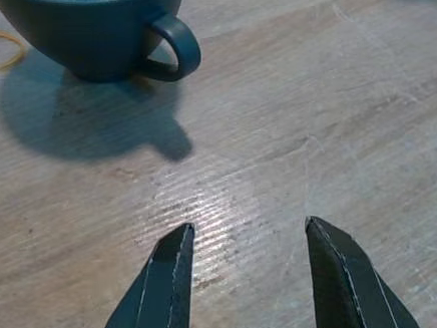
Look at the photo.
The picture puts the point at column 293, row 150 at a depth of 20.5 centimetres.
The point at column 342, row 148 is at a depth of 20.8 centimetres.
Of the point at column 283, row 317 and the point at column 206, row 203, the shallower in depth is the point at column 283, row 317.
As far as I can tell, the point at column 304, row 297 is 16.2 centimetres from the camera.
The point at column 283, row 65 is at a depth of 23.9 centimetres.
Along the camera's viewing axis, the point at column 324, row 55 is 24.7 centimetres out.
